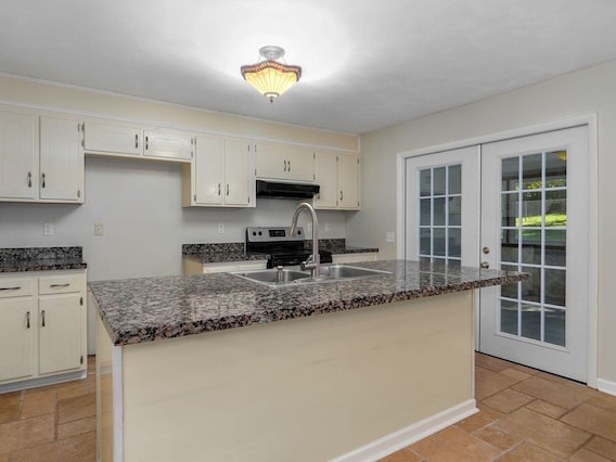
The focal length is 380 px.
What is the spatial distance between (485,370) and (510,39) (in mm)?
2481

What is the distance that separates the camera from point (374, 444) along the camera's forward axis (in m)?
1.92

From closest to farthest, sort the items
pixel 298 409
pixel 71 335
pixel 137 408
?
1. pixel 137 408
2. pixel 298 409
3. pixel 71 335

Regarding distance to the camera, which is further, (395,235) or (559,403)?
(395,235)

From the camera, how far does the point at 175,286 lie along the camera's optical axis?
5.82 feet

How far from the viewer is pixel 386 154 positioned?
4.50m

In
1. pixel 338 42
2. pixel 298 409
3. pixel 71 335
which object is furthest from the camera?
pixel 71 335

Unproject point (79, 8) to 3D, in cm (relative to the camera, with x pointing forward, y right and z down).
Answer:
(202, -124, -120)

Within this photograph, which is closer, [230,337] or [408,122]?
[230,337]

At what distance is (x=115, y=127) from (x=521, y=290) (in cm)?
382

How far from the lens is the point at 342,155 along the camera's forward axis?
4725 millimetres

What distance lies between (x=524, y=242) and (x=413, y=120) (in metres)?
1.72

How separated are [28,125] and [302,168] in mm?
2582

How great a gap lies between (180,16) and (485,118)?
272 centimetres

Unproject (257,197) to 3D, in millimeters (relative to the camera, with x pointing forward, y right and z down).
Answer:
(4360, -586, -382)

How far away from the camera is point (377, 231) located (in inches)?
182

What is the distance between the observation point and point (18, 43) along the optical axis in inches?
95.6

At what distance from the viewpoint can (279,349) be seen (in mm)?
1609

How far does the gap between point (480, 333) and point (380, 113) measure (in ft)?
7.84

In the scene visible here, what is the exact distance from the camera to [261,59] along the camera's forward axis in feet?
8.55

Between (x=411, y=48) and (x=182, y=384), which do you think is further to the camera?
(x=411, y=48)

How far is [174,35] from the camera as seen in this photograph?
7.55 feet

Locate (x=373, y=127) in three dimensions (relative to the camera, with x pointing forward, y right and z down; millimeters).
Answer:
(4498, 773, -1226)
